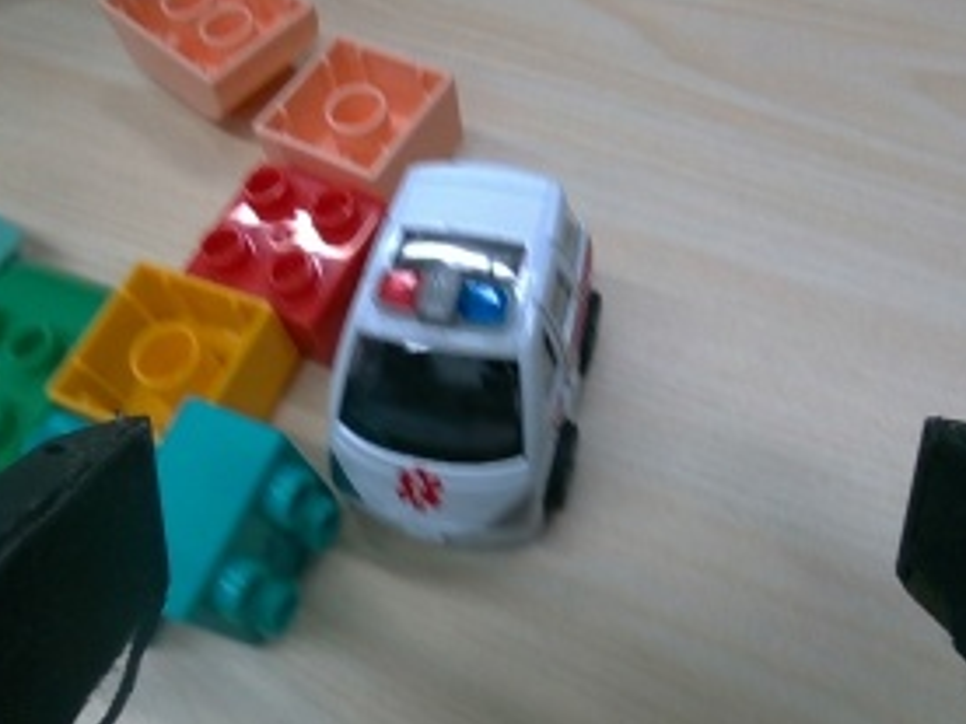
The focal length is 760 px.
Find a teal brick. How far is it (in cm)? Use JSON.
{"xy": [250, 512], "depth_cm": 11.7}
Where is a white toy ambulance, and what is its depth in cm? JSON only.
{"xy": [474, 320], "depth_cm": 11.5}
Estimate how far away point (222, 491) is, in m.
0.117
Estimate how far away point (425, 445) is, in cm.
12.4
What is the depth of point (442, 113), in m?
0.163
